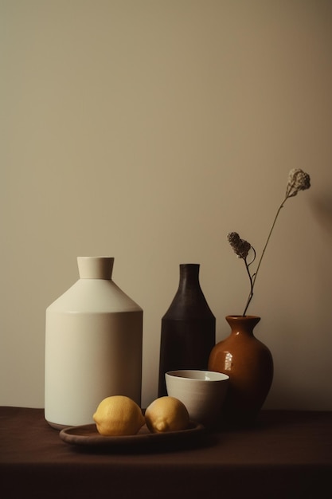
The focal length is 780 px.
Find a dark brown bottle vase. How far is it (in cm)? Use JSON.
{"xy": [186, 328], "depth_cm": 137.3}
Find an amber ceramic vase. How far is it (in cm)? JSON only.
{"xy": [243, 370], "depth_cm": 131.5}
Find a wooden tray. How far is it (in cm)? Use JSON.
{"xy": [127, 441], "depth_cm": 113.0}
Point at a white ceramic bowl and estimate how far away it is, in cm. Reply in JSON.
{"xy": [199, 393], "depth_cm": 124.8}
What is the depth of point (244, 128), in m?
1.547
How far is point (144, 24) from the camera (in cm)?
154.5
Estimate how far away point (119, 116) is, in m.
1.539
